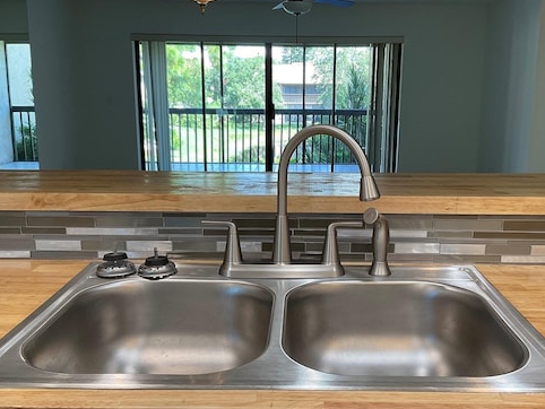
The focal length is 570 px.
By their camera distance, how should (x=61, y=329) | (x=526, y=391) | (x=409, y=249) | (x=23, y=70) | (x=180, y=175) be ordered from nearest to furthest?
(x=526, y=391)
(x=61, y=329)
(x=409, y=249)
(x=180, y=175)
(x=23, y=70)

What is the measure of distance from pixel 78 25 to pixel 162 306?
20.8 ft

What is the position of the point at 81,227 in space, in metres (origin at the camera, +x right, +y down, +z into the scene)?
(-0.44, 0.05, 1.32)

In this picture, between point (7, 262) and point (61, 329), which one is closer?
point (61, 329)

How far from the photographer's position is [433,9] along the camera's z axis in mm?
6723

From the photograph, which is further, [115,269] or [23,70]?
[23,70]

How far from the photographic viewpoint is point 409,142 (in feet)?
23.0

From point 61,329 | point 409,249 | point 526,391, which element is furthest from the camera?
point 409,249

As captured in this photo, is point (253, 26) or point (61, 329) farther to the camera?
point (253, 26)

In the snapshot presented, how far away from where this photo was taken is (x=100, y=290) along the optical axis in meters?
1.16

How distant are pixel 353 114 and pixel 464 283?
632cm

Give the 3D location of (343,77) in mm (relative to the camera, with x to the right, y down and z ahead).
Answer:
(904, -1621, 7229)

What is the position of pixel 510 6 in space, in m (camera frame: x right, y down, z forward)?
(2.55, -2.12, 6.02)

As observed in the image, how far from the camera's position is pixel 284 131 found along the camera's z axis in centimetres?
728

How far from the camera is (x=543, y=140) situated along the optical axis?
5.10 meters

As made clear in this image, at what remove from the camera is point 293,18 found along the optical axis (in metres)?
6.78

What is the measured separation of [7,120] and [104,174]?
3768 millimetres

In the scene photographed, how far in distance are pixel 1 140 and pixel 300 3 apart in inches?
108

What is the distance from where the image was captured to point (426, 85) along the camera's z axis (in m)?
6.87

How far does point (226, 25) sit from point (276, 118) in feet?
4.12

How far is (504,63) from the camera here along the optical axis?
243 inches

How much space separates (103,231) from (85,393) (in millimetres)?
602

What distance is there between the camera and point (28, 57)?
5230 millimetres
